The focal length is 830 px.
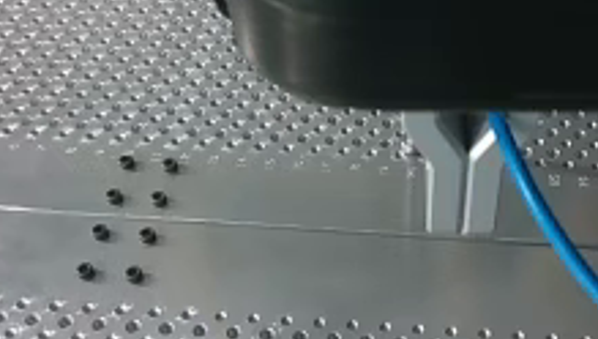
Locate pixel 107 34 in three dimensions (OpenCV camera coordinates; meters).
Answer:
(-0.151, -0.108, 0.689)

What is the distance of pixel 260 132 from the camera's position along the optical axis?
23.89 inches

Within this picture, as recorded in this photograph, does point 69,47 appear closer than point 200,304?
No

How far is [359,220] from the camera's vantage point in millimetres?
549

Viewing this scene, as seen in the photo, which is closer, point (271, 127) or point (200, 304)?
point (200, 304)

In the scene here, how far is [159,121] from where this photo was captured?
62.2cm

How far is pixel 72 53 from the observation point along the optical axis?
2.219ft

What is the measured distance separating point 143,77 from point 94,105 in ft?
0.14

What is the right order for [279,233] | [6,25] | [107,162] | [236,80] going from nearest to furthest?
[279,233] → [107,162] → [236,80] → [6,25]

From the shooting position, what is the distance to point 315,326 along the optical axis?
1.643ft

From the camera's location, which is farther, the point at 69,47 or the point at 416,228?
the point at 69,47

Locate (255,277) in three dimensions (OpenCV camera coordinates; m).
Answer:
(-0.027, 0.068, 0.526)

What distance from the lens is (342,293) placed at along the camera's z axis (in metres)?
0.51

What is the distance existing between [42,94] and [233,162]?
163 millimetres

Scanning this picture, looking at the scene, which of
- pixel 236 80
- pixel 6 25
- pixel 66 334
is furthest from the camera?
pixel 6 25

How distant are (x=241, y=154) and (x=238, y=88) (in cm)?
6.7

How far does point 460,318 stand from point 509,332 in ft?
0.10

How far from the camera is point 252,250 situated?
0.54 m

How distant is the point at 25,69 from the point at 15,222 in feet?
0.49

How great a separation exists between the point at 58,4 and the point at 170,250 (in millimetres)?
279

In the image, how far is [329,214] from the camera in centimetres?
55.4

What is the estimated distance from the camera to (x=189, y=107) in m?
0.63

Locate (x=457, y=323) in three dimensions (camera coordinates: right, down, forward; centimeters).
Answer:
(9.5, 9.3, 49.2)
